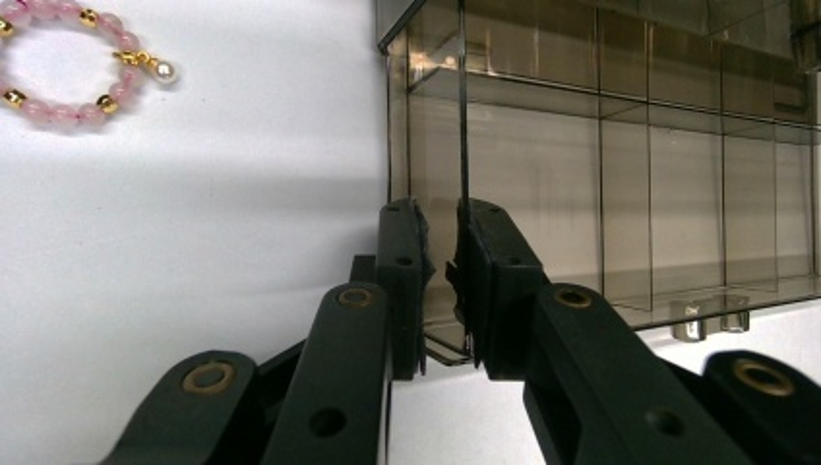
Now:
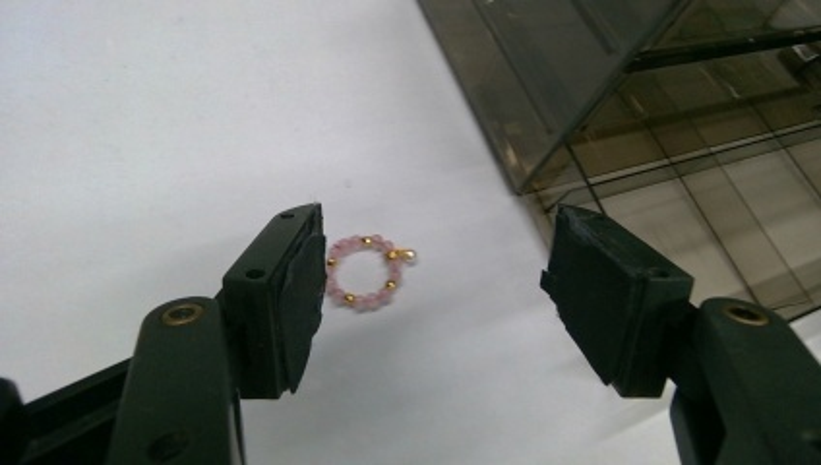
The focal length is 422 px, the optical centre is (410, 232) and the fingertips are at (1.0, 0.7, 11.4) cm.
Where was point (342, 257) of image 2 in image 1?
[33, 27]
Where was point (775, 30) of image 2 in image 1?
out of view
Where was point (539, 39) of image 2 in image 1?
out of view
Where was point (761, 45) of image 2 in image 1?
out of view
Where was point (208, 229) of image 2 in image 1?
out of view
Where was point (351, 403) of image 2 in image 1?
out of view
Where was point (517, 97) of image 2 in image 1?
out of view
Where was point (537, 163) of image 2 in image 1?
[408, 8]
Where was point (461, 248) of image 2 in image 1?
[261, 94]
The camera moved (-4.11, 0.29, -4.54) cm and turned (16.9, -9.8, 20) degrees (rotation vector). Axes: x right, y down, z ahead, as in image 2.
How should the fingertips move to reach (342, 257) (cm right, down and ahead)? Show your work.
Same point in image 1: (33, 27)
Lens distortion: small
With the camera's turn undone = (33, 27) rotated by (-16.9, 9.8, -20) degrees = (141, 281)
Parallax in x = 141 - 342 = -201 px
Pixels from centre = 141 - 410 = -269 px
Depth = (focal length * move right - pixels from centre * move ahead) / parallax = (422 * (-4.11) - (-269) * (-4.54)) / (-201) = (-1734.42 - 1221.26) / (-201) = -2955.68 / (-201) = 14.7 cm
Right of the camera = (x - centre x) * depth / focal length = (342 - 410) * 14.7 / 422 = -2.4 cm
Down from the camera = (y - centre y) * depth / focal length = (257 - 232) * 14.7 / 422 = 0.9 cm
From the fingertips = (right, down, depth) - fingertips = (-2.4, 0.9, 14.7) - (1.0, 0.7, 11.4) = (-3.4, 0.2, 3.3) cm
Is that point where the fingertips would close? no
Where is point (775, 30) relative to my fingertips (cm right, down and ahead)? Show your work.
Same point in image 1: out of view, so can't triangulate
Depth ≈ 11.9 cm
Right of the camera = (x - centre x) * depth / focal length = (775 - 410) * 11.9 / 422 = 10.3 cm
Down from the camera = (y - centre y) * depth / focal length = (30 - 232) * 11.9 / 422 = -5.7 cm
From the fingertips = (right, down, depth) - fingertips = (10.3, -5.7, 11.9) - (1.0, 0.7, 11.4) = (9.3, -6.4, 0.5) cm
Is that point where the fingertips would close? no
